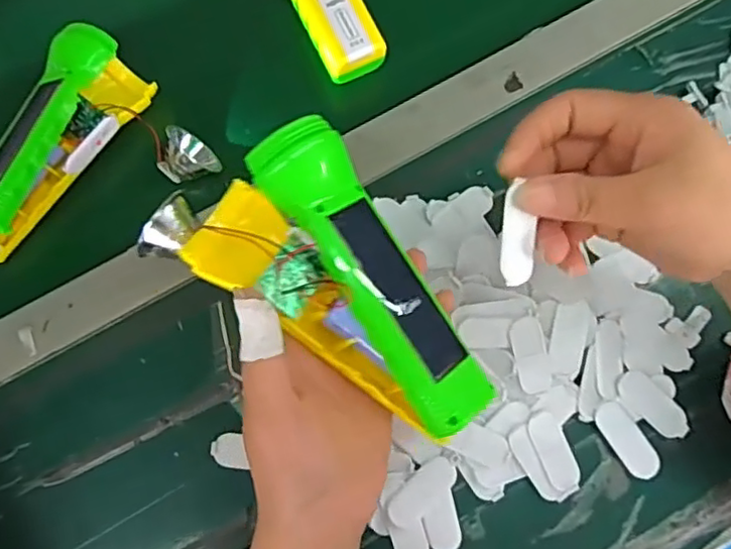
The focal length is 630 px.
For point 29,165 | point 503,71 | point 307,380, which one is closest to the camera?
point 307,380

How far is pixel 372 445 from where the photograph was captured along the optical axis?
31.1 cm

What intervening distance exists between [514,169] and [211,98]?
24.6 cm

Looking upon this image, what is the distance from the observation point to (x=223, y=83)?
462mm

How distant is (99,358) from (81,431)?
4.6 cm

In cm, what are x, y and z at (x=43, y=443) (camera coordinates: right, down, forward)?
(-19.9, 10.4, 37.8)

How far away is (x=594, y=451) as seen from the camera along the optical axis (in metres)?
0.397

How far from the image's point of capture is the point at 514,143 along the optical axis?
31.1cm

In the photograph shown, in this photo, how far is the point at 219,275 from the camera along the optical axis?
0.297 meters

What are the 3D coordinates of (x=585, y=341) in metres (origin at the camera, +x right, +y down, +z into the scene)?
(0.133, 0.041, 0.398)

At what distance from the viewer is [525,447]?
38.5 centimetres

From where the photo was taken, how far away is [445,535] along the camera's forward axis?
0.377 m

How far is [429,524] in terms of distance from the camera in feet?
1.238

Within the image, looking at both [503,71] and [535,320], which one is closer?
[535,320]

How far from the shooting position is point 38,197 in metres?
0.414

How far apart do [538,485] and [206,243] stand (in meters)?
0.243

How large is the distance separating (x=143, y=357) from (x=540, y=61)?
34.4 centimetres

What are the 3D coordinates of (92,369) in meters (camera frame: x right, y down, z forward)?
(-0.173, 0.061, 0.391)

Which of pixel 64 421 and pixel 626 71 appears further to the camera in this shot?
pixel 626 71

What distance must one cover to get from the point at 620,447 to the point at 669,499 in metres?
0.040

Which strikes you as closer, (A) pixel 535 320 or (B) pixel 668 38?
(A) pixel 535 320

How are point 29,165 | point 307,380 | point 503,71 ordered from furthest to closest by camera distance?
point 503,71 > point 29,165 > point 307,380
